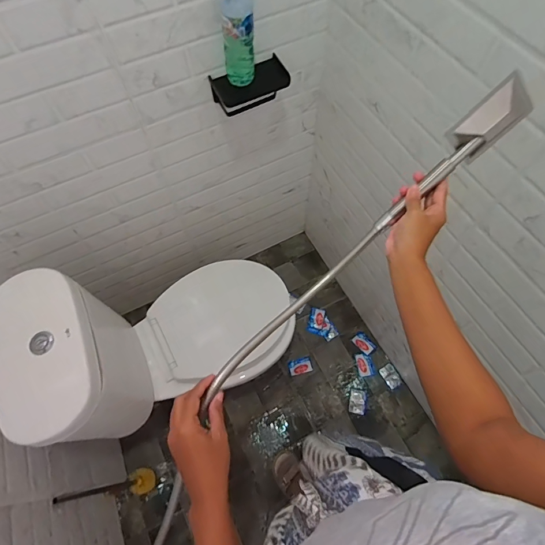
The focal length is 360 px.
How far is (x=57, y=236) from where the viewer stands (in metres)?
1.028

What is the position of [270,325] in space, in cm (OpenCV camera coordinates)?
(-0.3, 7.4, 50.9)

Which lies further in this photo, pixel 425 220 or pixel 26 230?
pixel 26 230

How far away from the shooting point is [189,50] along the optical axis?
2.560 ft

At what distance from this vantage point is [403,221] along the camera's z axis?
0.468 meters

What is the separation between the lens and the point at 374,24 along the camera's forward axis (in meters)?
0.738

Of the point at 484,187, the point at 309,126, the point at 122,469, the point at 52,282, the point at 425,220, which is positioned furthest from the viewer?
the point at 122,469

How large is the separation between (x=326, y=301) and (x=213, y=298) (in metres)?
0.573

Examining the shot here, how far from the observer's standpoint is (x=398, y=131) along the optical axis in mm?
818

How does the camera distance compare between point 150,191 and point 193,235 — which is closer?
point 150,191

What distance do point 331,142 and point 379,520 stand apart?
3.326 ft

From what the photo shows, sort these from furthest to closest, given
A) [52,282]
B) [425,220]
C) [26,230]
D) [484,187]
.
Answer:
[26,230]
[52,282]
[484,187]
[425,220]

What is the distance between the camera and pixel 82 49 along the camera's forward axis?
26.92 inches

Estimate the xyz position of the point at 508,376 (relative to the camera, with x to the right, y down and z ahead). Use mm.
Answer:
(546, 241, 842)

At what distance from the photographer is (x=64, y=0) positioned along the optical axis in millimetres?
612

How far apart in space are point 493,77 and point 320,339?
3.559ft

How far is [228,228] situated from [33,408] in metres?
0.888

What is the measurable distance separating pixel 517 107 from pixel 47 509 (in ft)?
4.026

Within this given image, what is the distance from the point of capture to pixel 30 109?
729 mm

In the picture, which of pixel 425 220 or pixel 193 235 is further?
pixel 193 235

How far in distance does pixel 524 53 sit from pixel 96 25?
706 millimetres

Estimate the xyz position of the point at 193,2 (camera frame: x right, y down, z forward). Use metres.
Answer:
(-0.153, -0.523, 0.706)

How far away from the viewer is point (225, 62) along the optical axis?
0.810m
